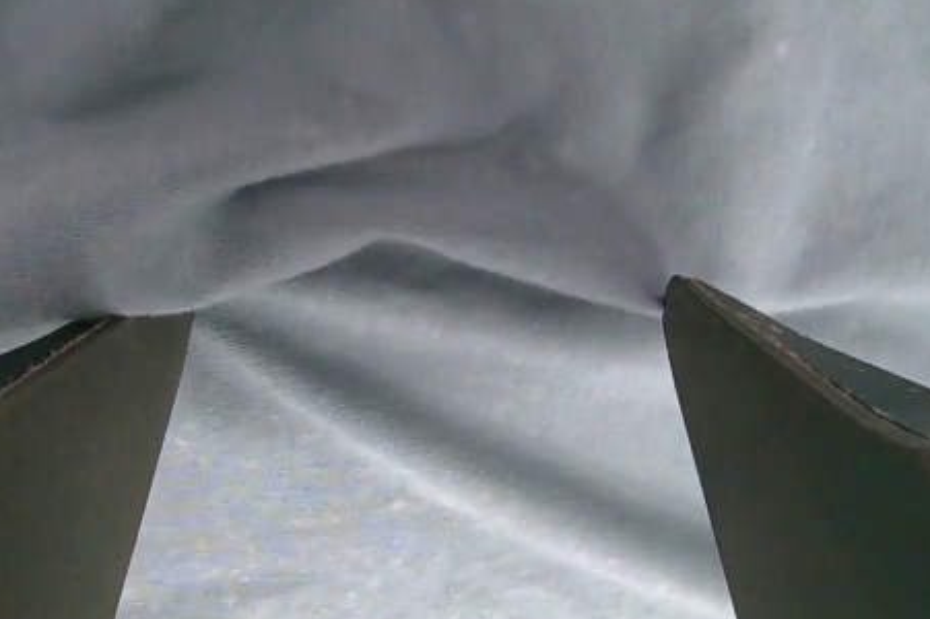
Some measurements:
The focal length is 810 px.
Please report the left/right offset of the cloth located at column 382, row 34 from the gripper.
left 0.6cm
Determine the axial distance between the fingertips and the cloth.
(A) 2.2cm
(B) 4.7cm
A
